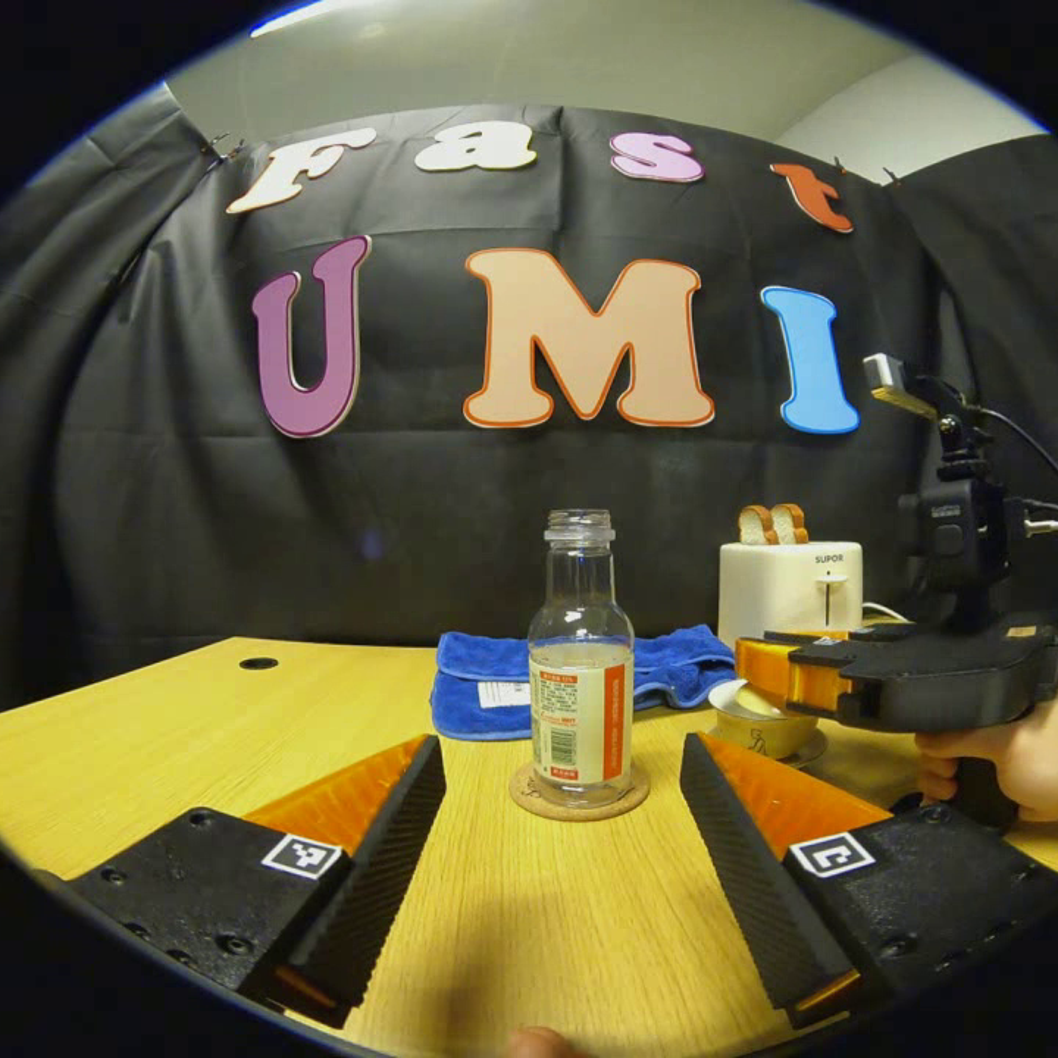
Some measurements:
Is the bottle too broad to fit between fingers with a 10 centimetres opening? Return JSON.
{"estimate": false}
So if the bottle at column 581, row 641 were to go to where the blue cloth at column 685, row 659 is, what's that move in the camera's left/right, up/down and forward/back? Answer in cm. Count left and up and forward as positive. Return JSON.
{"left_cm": -11.8, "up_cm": -7.9, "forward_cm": 20.9}
